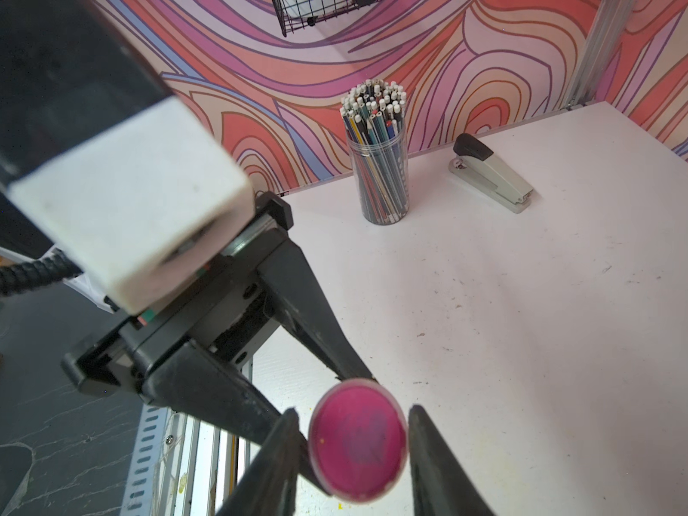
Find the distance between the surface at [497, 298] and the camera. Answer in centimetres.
38.1 centimetres
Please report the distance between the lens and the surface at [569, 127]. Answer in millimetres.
521 millimetres
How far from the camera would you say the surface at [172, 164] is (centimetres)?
5.4 centimetres
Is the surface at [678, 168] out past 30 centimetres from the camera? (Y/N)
Y
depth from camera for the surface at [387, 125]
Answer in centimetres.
35.8 centimetres
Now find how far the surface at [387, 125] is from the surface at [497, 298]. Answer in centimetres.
25.7 centimetres
